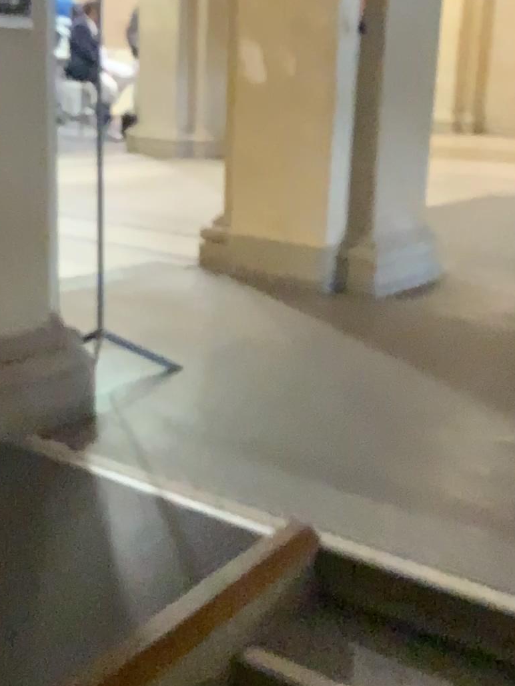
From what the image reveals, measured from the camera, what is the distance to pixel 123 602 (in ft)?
7.70

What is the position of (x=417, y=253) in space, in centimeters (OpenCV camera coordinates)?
(73, -41, 489)

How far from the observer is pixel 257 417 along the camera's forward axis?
338 centimetres

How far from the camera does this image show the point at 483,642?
2.34 meters

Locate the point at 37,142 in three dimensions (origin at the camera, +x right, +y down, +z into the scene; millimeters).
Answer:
(-634, -579, 3107)

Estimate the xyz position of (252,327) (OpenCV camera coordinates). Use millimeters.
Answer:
(-19, -63, 4395)

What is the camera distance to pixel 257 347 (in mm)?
4122

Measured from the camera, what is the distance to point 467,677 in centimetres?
232

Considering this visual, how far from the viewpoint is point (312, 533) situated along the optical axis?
257 cm

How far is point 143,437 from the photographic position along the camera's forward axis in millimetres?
3166

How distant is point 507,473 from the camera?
3.05m

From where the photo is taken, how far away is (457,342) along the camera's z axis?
434 cm
